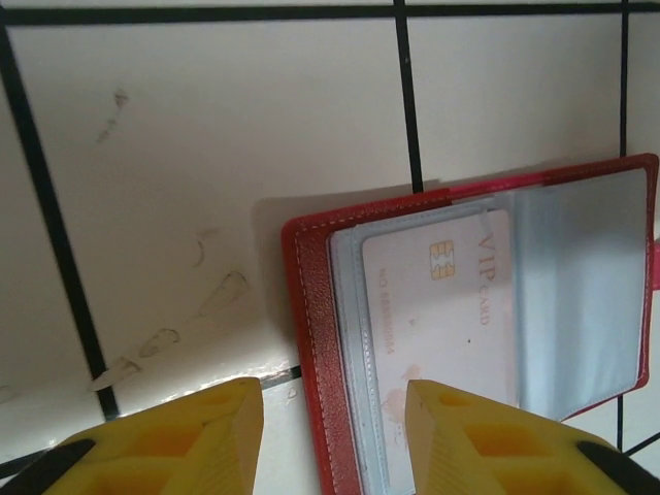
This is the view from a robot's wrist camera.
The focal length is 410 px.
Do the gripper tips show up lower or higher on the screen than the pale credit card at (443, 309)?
Lower
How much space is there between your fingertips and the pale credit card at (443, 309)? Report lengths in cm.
Approx. 5.3 centimeters
